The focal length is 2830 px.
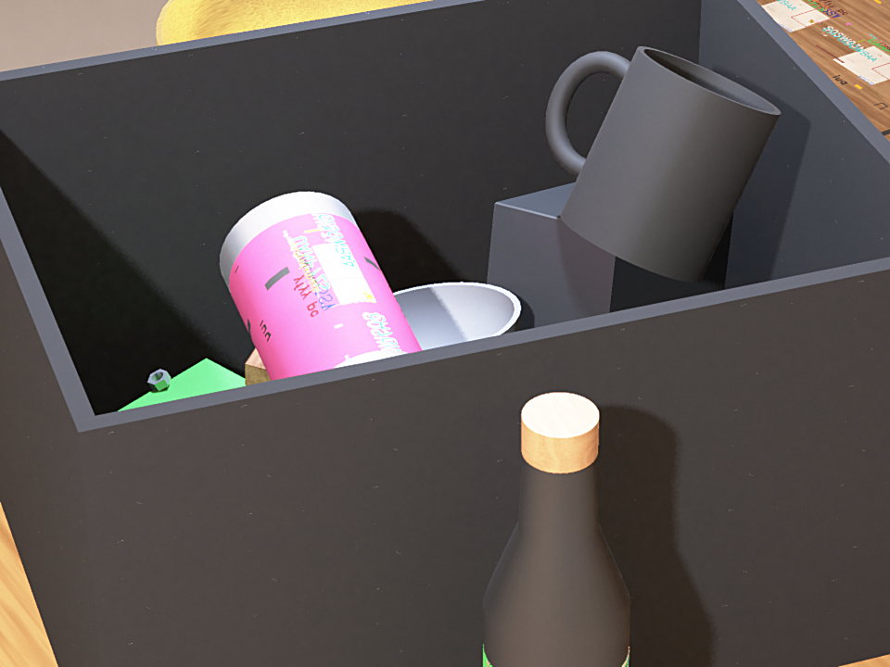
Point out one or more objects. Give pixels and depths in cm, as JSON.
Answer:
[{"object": "bottle", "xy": [557, 553], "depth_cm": 111.6}]

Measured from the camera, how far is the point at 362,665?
1225 mm

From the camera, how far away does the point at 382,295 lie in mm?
1281

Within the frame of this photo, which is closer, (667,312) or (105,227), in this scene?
(667,312)

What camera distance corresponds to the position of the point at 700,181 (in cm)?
127.3

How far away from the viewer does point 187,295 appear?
1.447 meters

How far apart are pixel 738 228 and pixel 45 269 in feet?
1.167

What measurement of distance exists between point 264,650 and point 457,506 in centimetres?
10.3

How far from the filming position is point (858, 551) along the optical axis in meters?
1.288

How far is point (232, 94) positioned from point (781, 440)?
33.9 centimetres

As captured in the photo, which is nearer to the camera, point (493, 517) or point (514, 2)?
point (493, 517)

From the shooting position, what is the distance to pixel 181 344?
146.2cm

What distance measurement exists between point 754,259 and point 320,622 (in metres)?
0.364

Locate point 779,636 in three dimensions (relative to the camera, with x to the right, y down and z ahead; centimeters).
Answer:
(15.4, 14.0, 130.1)

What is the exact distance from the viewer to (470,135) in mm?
1452

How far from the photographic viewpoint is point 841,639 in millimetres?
1316

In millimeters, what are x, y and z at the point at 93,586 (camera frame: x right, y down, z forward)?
(-144, 104, 1155)
